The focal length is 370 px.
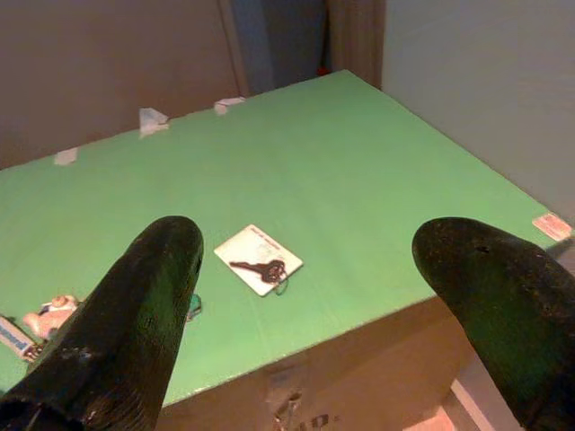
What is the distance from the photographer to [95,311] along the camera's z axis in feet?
0.20

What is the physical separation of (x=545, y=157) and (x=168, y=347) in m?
0.38

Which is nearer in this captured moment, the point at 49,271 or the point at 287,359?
the point at 287,359

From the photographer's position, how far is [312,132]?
0.52m

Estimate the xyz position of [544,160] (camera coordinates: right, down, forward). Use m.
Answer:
(0.241, -0.050, 0.336)

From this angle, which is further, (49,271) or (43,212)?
(43,212)

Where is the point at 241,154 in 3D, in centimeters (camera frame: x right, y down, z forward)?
(-6.3, -8.1, 50.0)

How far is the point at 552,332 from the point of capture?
0.06 metres

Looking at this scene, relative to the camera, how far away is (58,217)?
0.45 metres

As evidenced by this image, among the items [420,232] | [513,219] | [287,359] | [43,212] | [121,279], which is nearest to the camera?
[121,279]

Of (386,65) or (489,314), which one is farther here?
(386,65)

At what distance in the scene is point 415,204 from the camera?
386 millimetres

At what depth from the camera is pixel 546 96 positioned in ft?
1.04

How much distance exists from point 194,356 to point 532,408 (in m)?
0.26

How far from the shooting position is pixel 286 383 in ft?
1.07

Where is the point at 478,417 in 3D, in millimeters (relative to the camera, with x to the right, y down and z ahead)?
(321, 343, 606)

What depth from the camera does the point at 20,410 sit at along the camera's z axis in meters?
0.05

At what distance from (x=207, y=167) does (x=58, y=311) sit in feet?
0.80

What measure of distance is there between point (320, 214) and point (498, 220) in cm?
17.6

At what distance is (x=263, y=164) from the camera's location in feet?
1.56

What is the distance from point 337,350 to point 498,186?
0.803 ft

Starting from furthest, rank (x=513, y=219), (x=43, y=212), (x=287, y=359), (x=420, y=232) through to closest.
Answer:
(x=43, y=212)
(x=513, y=219)
(x=287, y=359)
(x=420, y=232)

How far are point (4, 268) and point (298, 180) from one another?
1.110ft
